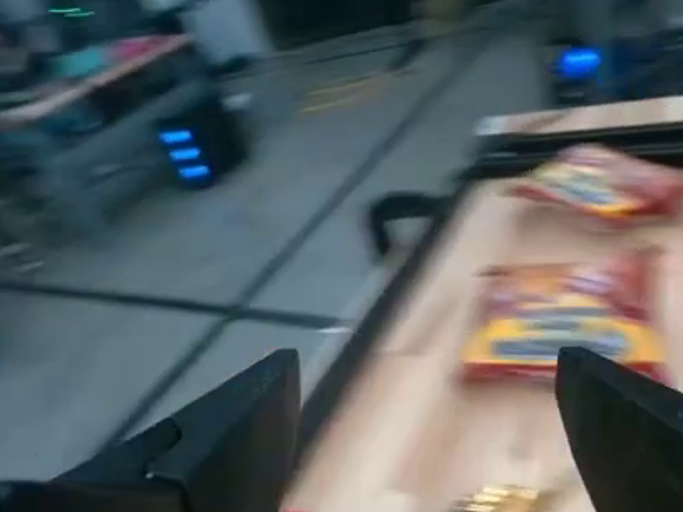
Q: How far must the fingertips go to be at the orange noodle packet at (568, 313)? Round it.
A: Close to 28 centimetres.
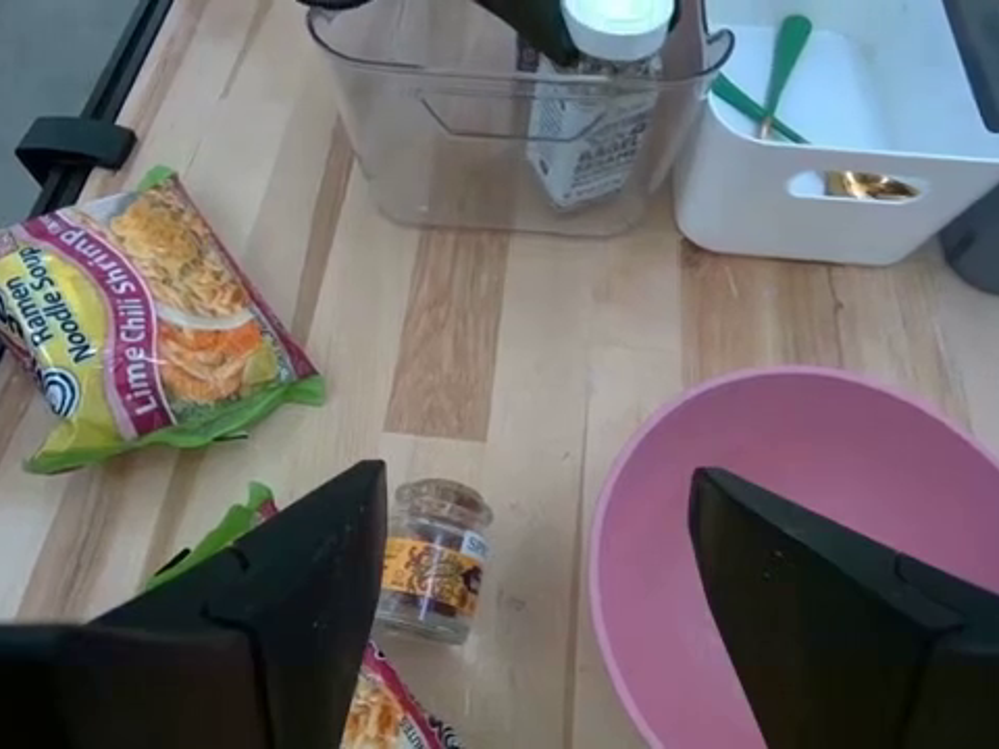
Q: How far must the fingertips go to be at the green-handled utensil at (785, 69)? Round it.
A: Close to 39 centimetres.
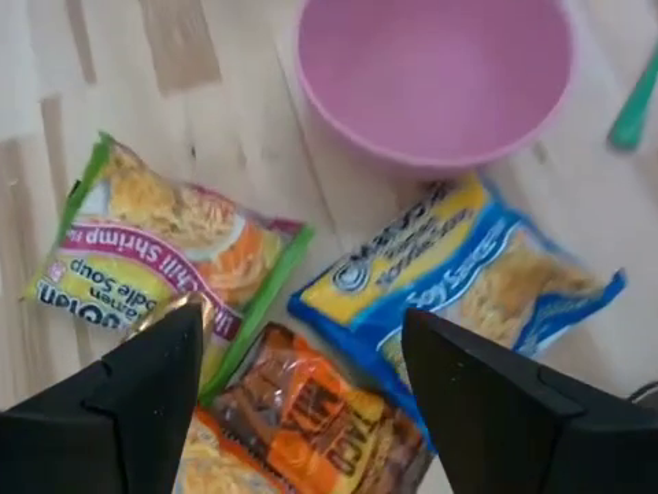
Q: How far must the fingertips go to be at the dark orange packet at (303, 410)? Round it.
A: Close to 15 centimetres.
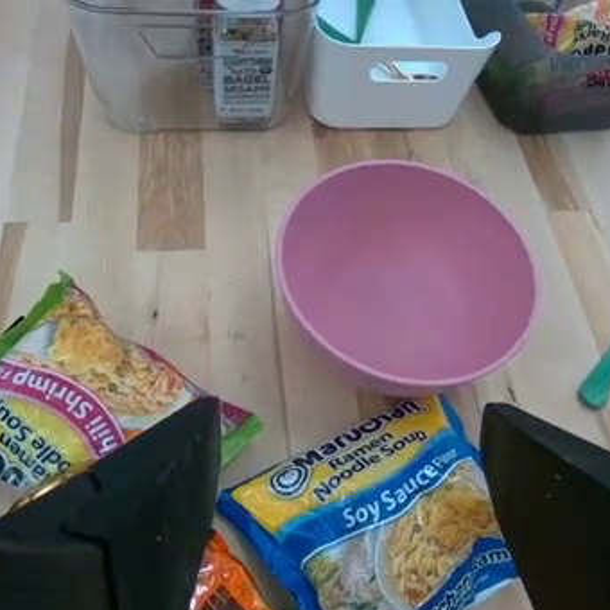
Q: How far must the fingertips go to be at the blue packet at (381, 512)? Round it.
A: Close to 19 centimetres.
